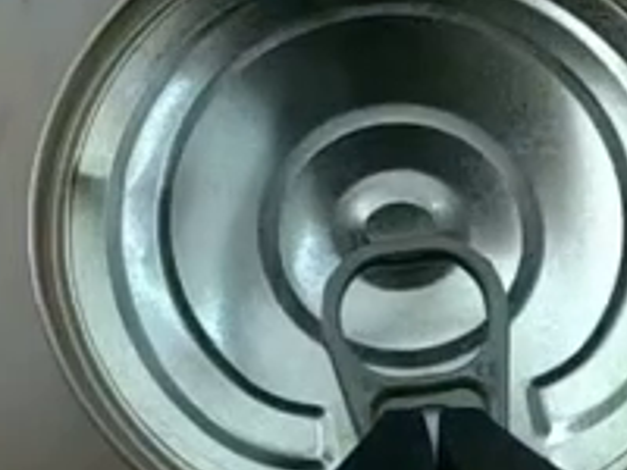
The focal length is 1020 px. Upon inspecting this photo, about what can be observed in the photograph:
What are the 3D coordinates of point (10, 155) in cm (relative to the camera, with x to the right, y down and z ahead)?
(-4.7, -1.2, 15.9)

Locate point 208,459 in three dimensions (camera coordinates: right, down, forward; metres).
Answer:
(-0.012, 0.025, 0.114)

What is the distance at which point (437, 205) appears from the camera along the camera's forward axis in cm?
12.1

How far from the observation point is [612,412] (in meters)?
0.11

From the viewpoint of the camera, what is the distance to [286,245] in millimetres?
121

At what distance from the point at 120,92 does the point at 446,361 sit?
50mm

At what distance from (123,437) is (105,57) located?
0.147 ft

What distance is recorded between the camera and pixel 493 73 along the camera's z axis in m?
0.12

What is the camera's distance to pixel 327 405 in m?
0.12

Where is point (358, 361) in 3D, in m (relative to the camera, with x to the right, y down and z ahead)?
(0.005, 0.015, 0.115)

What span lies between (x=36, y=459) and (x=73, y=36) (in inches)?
2.64

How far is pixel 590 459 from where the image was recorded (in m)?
0.11

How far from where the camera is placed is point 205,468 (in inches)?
4.47

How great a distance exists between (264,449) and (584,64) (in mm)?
59

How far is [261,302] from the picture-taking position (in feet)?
0.39

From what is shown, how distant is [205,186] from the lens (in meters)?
0.12
